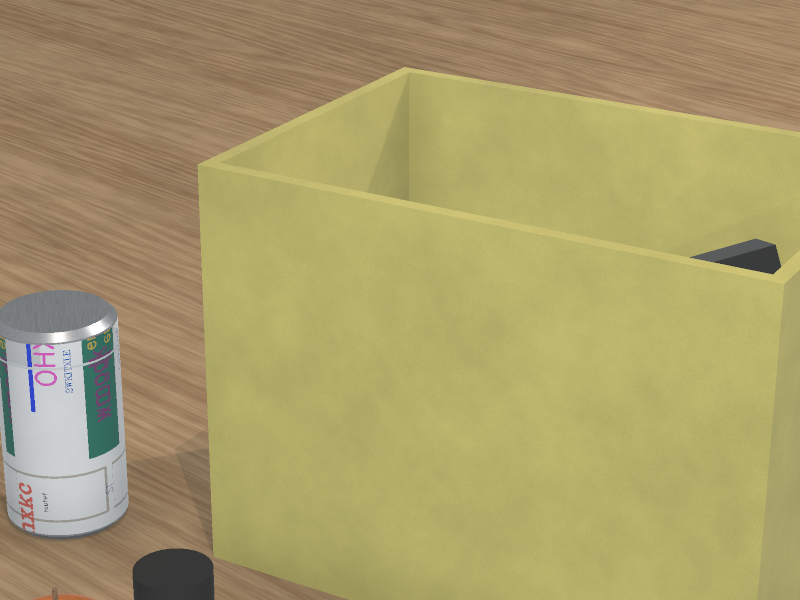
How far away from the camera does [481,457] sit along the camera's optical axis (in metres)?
0.917

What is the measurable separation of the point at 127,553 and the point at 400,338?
22.0 cm

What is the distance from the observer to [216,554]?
1.030 m

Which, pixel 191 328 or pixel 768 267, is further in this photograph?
pixel 191 328

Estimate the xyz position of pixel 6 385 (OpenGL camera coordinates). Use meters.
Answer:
(-0.207, -0.045, -1.018)

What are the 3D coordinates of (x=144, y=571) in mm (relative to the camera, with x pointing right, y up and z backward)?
(-94, -100, -717)

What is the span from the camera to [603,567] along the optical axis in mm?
903

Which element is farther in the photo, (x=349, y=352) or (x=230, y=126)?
(x=230, y=126)

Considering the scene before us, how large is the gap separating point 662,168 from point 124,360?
408 mm

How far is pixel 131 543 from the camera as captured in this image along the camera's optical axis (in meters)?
1.044

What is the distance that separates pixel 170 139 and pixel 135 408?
0.534 m

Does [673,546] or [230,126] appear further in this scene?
[230,126]

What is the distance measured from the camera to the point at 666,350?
2.775ft

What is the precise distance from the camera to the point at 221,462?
1005 mm

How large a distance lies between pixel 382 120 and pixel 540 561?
0.937 ft

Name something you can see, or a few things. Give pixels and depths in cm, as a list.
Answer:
- can [62,414]: 101.5 cm

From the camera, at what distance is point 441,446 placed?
0.928 m

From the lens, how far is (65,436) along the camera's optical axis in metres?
1.020
